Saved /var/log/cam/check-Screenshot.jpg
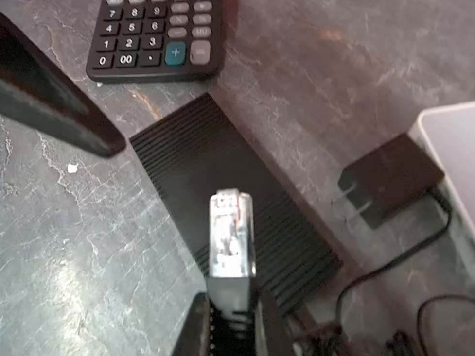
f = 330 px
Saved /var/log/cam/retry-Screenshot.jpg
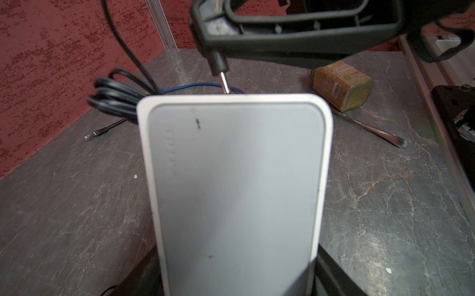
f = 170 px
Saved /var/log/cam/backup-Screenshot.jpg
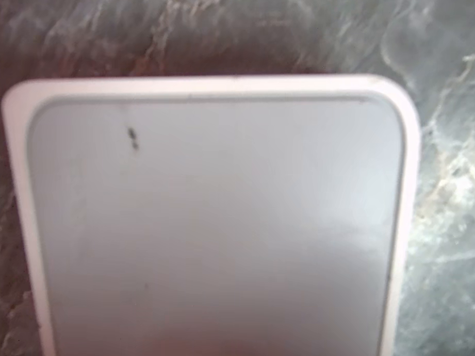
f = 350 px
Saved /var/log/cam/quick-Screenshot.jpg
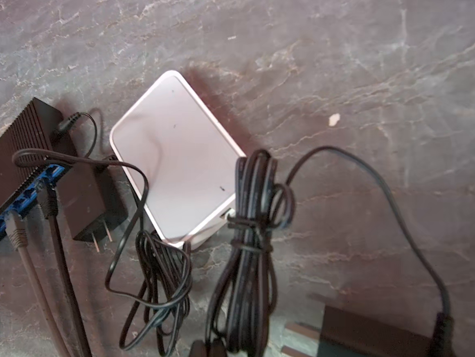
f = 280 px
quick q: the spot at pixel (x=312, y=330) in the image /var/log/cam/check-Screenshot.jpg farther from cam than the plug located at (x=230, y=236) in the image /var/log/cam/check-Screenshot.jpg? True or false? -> true
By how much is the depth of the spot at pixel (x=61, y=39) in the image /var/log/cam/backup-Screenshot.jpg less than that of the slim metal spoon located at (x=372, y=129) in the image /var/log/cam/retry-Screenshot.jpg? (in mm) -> 188 mm
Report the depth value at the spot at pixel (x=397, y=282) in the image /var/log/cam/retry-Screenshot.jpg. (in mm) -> 158 mm
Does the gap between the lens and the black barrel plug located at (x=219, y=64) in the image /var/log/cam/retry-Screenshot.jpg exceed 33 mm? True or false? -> true
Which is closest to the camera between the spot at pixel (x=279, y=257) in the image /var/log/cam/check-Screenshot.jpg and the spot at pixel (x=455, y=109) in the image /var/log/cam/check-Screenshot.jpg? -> the spot at pixel (x=279, y=257) in the image /var/log/cam/check-Screenshot.jpg
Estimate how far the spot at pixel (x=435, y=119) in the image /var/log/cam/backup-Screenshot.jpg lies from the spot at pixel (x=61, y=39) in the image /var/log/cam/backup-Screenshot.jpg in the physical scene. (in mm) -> 84 mm
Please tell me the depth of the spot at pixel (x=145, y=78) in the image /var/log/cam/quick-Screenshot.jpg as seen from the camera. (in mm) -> 234 mm
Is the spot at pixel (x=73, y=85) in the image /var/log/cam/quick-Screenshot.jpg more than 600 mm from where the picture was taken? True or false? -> false
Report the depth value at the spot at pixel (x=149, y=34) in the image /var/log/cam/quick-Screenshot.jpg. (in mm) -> 245 mm
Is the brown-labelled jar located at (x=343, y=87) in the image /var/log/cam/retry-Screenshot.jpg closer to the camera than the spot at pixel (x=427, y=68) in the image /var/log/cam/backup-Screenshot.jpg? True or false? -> false
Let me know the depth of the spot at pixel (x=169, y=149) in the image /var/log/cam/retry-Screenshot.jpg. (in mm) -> 62 mm
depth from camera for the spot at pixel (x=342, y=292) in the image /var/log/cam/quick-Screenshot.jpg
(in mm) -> 149 mm
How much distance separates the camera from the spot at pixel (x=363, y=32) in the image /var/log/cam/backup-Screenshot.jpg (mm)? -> 77 mm
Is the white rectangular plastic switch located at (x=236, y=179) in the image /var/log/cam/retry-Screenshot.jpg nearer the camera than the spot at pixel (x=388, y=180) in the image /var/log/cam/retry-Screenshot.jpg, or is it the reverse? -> the white rectangular plastic switch located at (x=236, y=179) in the image /var/log/cam/retry-Screenshot.jpg
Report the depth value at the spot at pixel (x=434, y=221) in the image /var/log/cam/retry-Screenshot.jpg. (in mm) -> 182 mm
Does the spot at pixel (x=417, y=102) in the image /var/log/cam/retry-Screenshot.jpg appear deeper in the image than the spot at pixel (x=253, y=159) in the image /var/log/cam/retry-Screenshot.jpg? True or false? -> true
